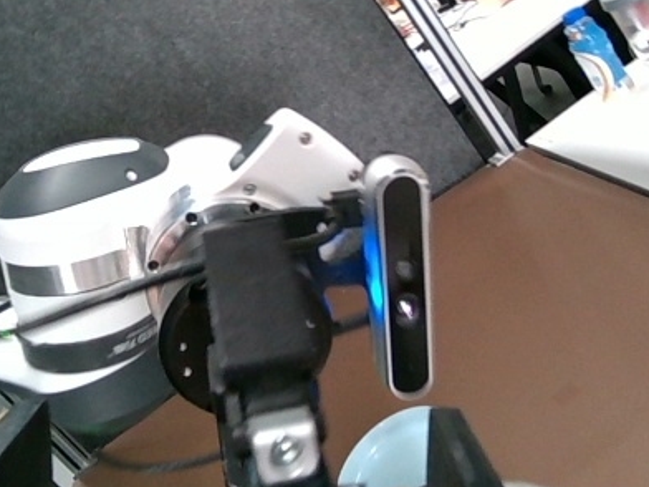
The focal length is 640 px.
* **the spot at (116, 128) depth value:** 51.1 inches
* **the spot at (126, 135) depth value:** 51.4 inches
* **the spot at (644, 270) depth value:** 33.4 inches
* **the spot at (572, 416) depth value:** 29.0 inches
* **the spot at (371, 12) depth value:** 51.0 inches
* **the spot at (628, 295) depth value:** 32.7 inches
